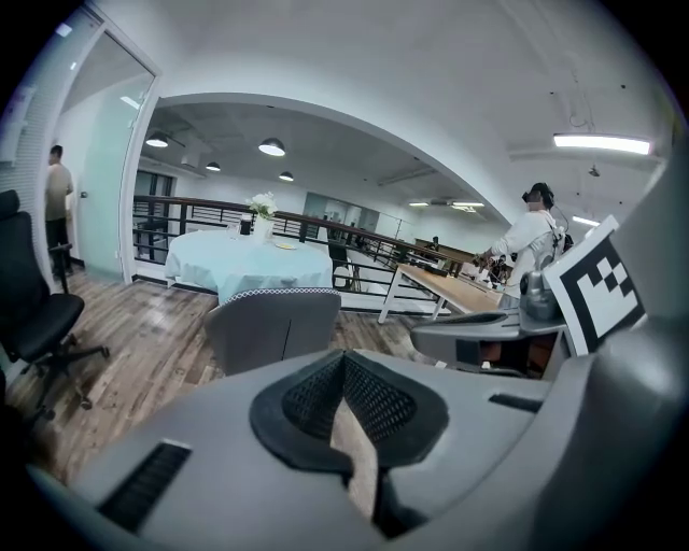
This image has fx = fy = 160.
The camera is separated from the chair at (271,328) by 0.4 m.
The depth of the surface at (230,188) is 4.9 m.
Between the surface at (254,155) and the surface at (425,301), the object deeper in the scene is the surface at (254,155).
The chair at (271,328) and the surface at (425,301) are 2.8 m apart.
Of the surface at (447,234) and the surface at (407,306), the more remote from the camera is the surface at (447,234).
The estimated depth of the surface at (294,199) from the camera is 5.8 m.
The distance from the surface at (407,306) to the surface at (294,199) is 5.5 m.
